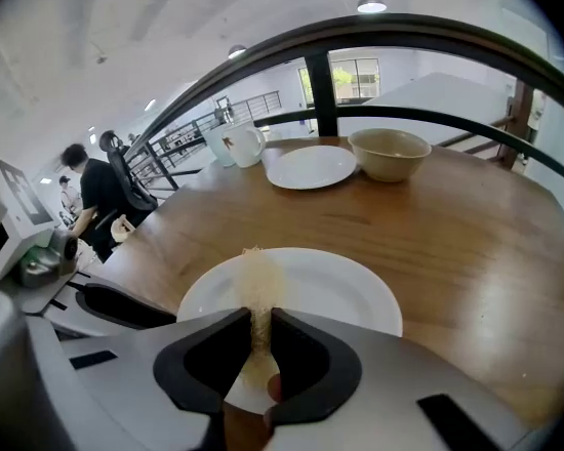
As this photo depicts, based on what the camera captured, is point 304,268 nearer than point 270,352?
No

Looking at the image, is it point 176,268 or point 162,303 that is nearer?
point 162,303

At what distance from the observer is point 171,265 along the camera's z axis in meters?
0.182

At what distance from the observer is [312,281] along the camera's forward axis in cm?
12.1

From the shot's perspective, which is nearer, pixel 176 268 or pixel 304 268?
pixel 304 268

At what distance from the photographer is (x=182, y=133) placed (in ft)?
10.981

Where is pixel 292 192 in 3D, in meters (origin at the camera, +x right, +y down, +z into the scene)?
(0.016, -0.050, 0.233)

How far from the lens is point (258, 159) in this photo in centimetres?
34.5

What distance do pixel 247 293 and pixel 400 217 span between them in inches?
6.96

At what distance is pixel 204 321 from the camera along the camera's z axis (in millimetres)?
74

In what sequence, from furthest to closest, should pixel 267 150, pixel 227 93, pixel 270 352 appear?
pixel 227 93, pixel 267 150, pixel 270 352

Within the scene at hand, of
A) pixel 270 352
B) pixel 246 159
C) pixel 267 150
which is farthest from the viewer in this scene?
pixel 267 150

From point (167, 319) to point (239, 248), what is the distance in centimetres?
10.8

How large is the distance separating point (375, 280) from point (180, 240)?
257 mm

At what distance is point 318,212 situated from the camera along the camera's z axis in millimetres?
190

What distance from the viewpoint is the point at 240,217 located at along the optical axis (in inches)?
8.64

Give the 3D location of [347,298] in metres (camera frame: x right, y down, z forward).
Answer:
(0.049, 0.053, 0.105)

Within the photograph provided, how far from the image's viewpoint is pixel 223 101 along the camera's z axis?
3.555m

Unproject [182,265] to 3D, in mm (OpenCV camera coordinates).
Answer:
(-132, 53, 178)

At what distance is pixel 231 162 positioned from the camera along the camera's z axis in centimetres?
38.1

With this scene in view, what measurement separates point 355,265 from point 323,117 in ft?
1.464

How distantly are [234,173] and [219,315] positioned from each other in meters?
0.319

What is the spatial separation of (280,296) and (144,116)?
571.1 centimetres
